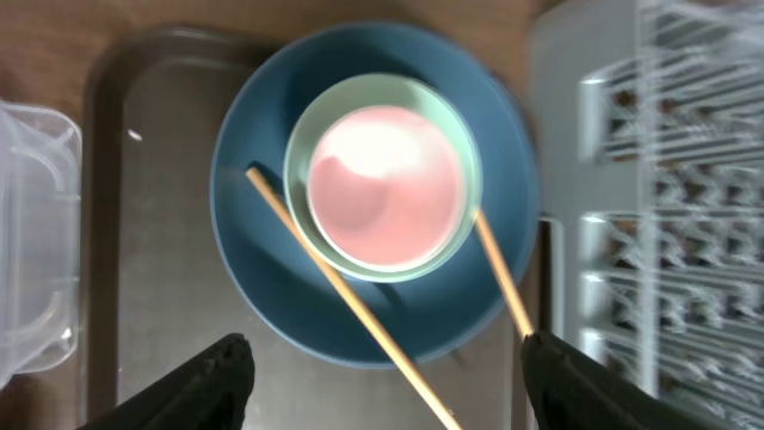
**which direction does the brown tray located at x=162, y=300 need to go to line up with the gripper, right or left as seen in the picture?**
right

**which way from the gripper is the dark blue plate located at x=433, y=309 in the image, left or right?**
right

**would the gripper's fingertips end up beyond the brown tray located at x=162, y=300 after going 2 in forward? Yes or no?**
no

